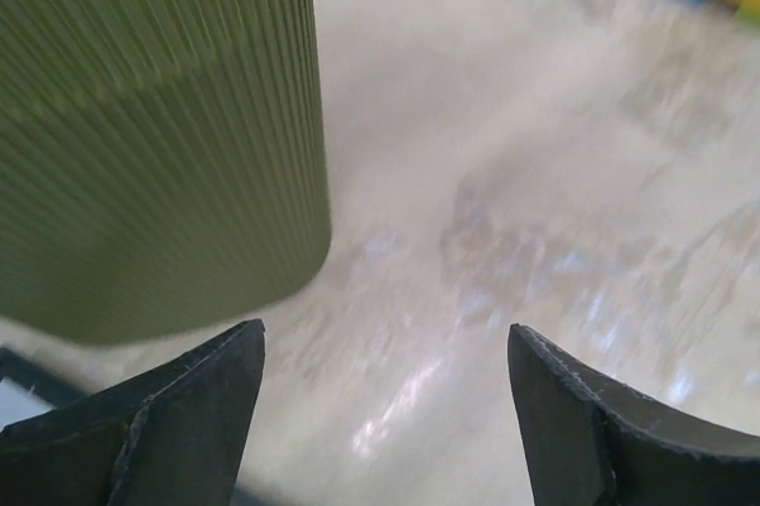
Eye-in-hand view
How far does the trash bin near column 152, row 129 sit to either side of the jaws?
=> Left: 7.5 cm.
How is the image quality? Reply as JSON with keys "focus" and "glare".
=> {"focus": "soft, with a blurry background", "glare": "bright reflections on the glossy surface"}
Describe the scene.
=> Two dark gripper fingers reach in from the bottom of the view over a glossy, cream-colored marbled surface. A large green container with vertical ribs fills the upper left. Part of a dark-edged object shows at the lower left, and a bit of something colorful is at the top right corner.
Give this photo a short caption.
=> Ribbed green container near gripper fingers
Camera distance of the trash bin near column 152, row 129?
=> 15.8 cm.
